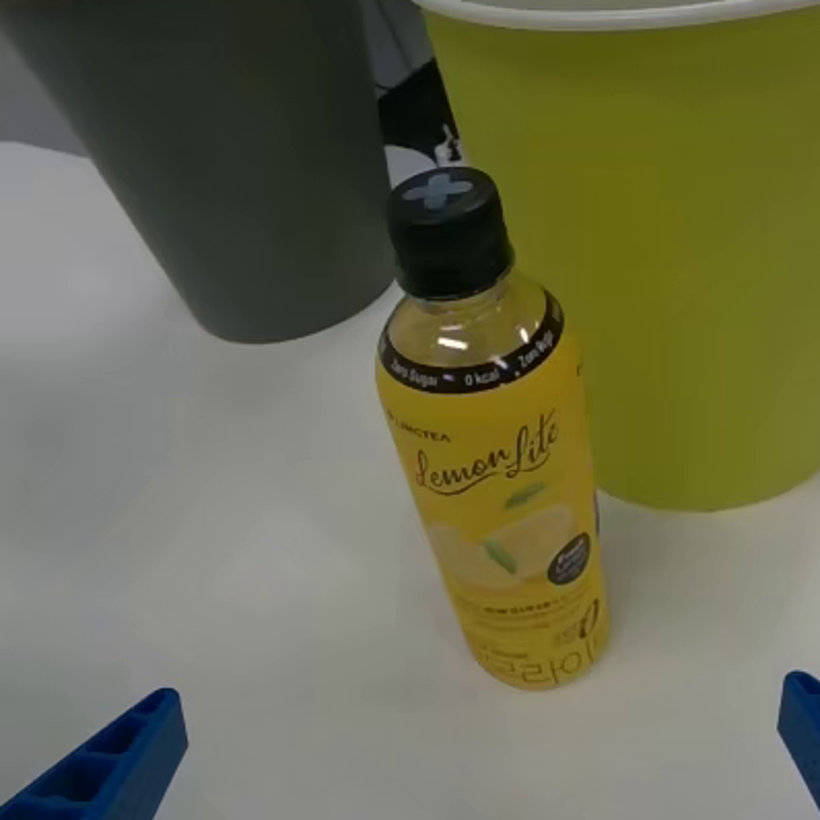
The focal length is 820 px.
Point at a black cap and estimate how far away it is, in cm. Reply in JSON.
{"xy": [443, 231], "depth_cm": 19.9}
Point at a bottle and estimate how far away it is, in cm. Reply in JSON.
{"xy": [483, 392], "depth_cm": 22.0}
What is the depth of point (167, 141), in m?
0.42
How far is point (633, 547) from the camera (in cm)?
37.7
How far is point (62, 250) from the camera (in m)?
0.69
